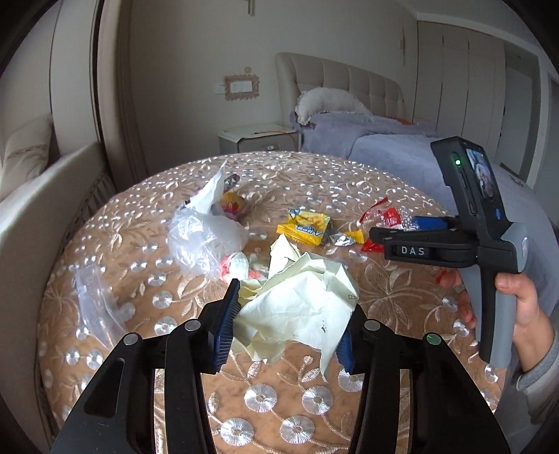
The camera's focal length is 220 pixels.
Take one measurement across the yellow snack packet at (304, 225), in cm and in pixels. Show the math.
Physical size ≈ 4.9 cm
Edge pixels: (287, 219), (324, 232)
Apparent size = √((324 - 287)² + (232 - 219)²) = 39 px
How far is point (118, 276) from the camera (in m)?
0.216
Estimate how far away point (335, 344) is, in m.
0.077
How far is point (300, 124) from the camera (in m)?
1.337
